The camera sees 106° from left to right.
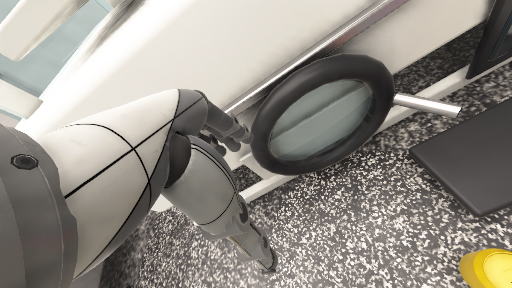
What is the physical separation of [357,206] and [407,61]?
0.301m

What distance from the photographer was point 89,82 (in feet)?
0.775

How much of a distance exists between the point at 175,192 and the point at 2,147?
2.00 inches

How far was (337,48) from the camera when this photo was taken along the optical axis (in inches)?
10.85

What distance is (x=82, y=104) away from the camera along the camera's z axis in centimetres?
25.0

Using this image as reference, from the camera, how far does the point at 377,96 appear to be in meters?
0.331

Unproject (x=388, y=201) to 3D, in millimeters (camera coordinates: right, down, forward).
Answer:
(278, 121, 412)

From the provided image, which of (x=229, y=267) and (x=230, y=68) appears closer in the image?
(x=230, y=68)

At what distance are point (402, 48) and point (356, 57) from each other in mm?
124

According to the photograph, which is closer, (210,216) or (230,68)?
(210,216)

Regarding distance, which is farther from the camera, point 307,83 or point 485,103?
point 485,103

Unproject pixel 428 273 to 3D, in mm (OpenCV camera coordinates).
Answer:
(295, 221, 335)

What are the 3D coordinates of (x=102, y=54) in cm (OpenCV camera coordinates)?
(-18.1, -10.6, 23.1)

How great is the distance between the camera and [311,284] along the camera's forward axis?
408 millimetres

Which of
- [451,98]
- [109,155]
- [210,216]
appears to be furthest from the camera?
[451,98]

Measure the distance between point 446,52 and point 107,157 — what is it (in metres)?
0.734

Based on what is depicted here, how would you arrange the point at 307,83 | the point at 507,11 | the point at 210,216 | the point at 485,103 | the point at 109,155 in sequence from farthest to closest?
1. the point at 485,103
2. the point at 507,11
3. the point at 307,83
4. the point at 210,216
5. the point at 109,155

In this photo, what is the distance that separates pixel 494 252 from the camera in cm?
25.1

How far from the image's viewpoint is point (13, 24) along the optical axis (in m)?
0.231

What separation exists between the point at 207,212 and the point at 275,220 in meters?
0.457

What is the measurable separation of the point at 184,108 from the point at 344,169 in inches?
18.60

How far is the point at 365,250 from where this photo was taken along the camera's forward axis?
1.284 feet

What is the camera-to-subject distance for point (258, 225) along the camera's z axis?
528 millimetres
